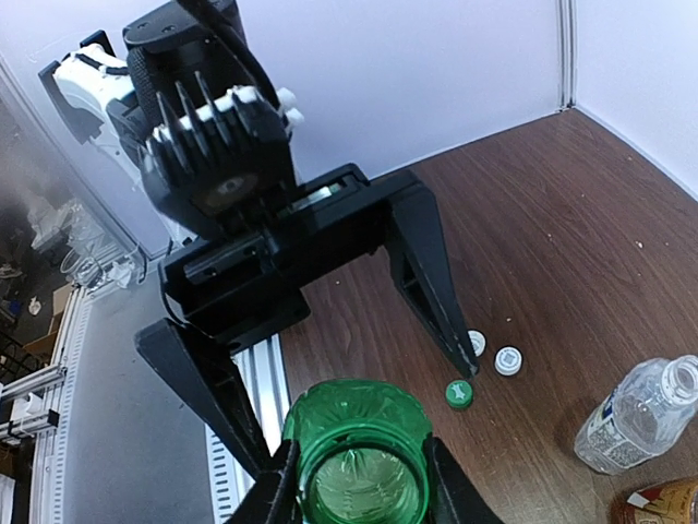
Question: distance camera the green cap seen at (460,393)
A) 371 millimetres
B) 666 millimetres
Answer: A

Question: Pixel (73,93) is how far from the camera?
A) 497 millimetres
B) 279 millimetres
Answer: B

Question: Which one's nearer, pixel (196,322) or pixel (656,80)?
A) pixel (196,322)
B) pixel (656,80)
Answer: A

